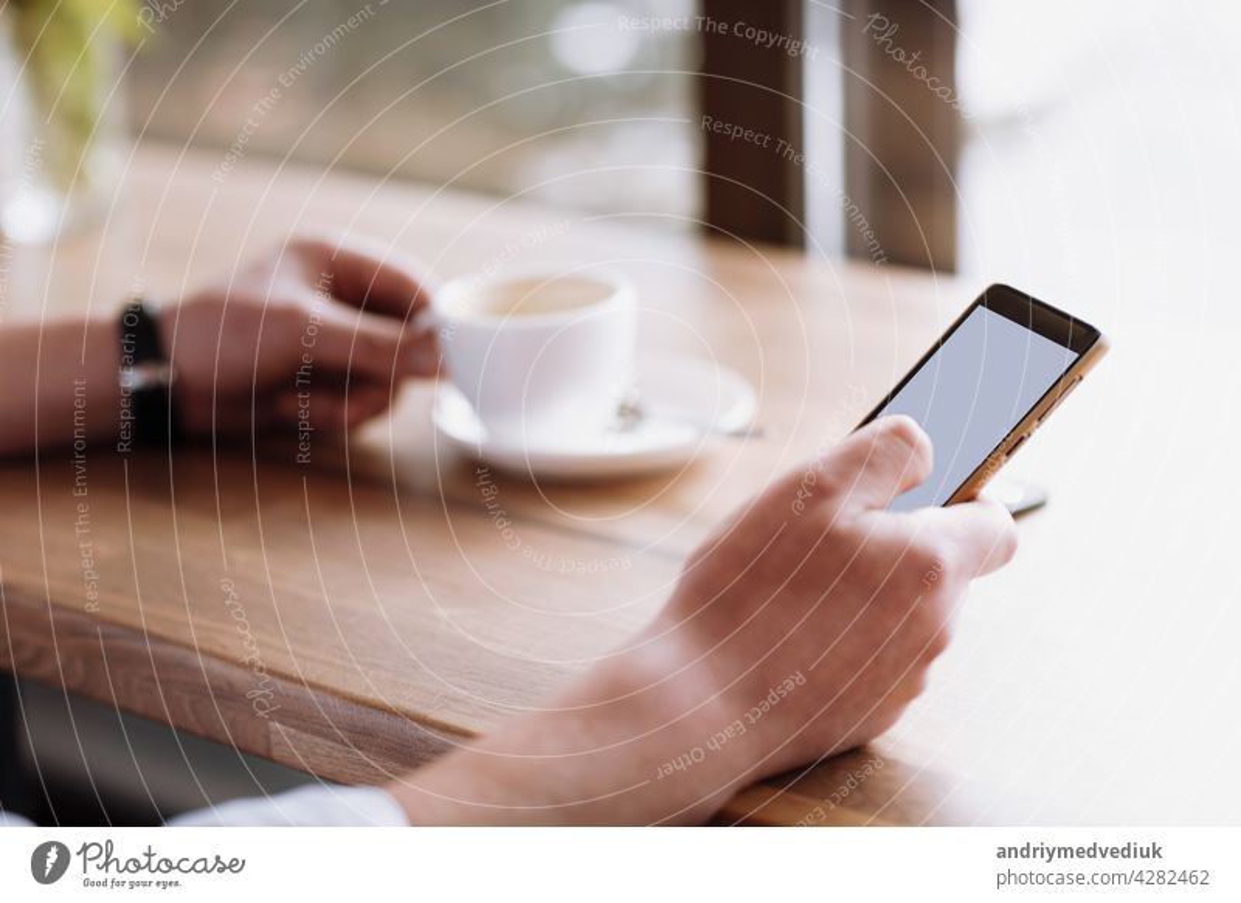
Along the viewing direction, how far away is the smartphone?
79.5 cm from the camera.

How far away does the white coffee cup sit from the point where this was shot?
Its depth is about 89.6 cm.

Between the spot at pixel (x=819, y=370) and the spot at pixel (x=604, y=539), which is further from where the shot was taken?
Looks like the spot at pixel (x=819, y=370).

For this image, determine the depth of the spot at pixel (x=1086, y=709).
Approximately 74.7 cm.

How far away does the white saucer sit from the point where this was shot?
About 89.9 cm from the camera.

Any idea how far the black watch near (x=145, y=380) is from the white coffee cup near (x=540, y=349)?
It's about 21.0 cm.

Does the camera see the black watch from a shorter distance than the spot at pixel (x=258, y=619)?
No.

